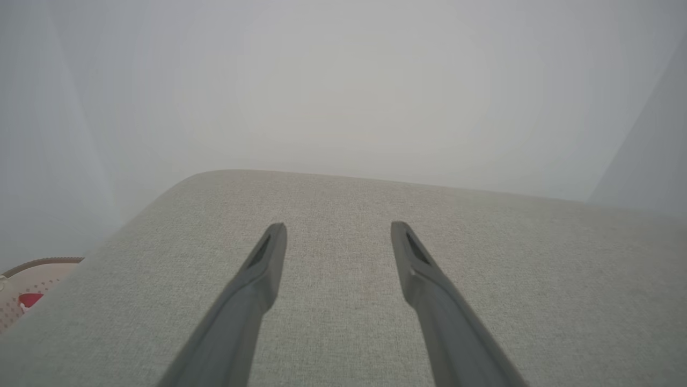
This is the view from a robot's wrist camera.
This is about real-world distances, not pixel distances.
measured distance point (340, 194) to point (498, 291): 23.0 cm
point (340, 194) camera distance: 39.7 cm
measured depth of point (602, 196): 70.9 cm
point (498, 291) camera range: 24.9 cm
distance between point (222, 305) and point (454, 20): 60.0 cm
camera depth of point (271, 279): 8.6 cm
